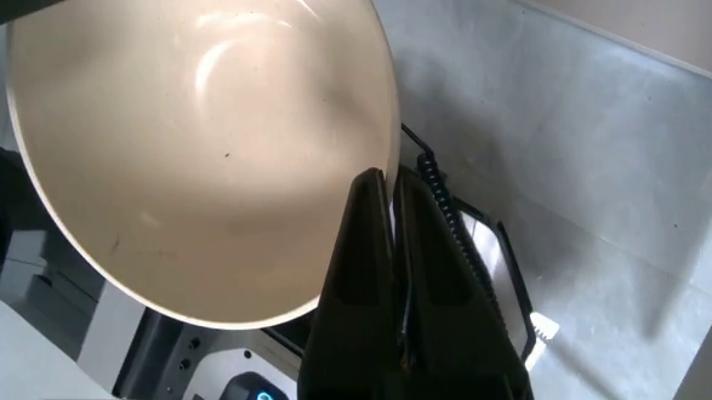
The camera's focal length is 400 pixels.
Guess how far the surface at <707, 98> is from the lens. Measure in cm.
55.2 centimetres

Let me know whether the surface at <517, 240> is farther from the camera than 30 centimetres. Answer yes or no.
yes

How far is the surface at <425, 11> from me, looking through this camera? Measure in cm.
67.0 centimetres

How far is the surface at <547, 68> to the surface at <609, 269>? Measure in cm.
33.9 centimetres

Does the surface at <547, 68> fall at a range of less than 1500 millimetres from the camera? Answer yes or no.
yes

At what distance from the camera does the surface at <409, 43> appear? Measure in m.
0.688 metres

